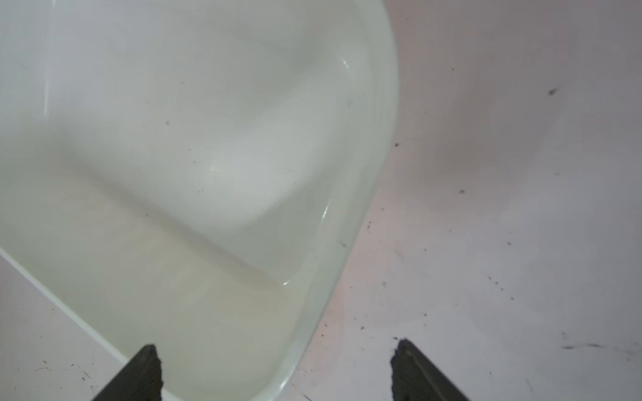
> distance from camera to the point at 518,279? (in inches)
5.6 in
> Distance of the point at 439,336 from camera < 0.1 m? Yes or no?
no
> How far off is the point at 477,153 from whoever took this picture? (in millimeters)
137 mm
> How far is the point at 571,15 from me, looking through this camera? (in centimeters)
12.1 cm
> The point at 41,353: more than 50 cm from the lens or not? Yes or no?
no
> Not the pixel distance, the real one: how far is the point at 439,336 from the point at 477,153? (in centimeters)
8.1 cm
